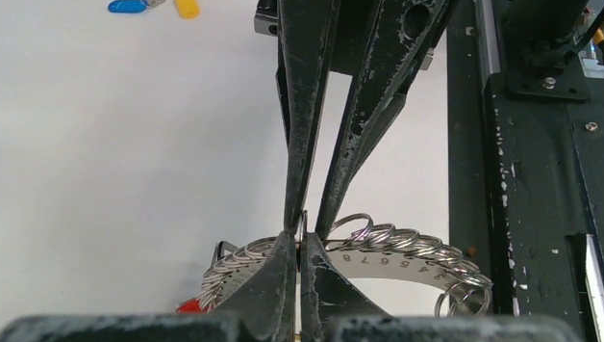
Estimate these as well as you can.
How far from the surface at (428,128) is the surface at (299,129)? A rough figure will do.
roughly 25 centimetres
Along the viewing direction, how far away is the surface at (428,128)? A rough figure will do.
roughly 36 centimetres
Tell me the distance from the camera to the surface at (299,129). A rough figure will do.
roughly 14 centimetres
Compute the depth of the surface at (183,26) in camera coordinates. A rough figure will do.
roughly 46 centimetres
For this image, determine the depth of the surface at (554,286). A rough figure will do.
roughly 27 centimetres
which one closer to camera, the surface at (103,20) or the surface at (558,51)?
the surface at (558,51)
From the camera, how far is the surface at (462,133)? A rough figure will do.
roughly 37 centimetres
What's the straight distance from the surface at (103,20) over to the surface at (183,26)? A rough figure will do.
roughly 9 centimetres
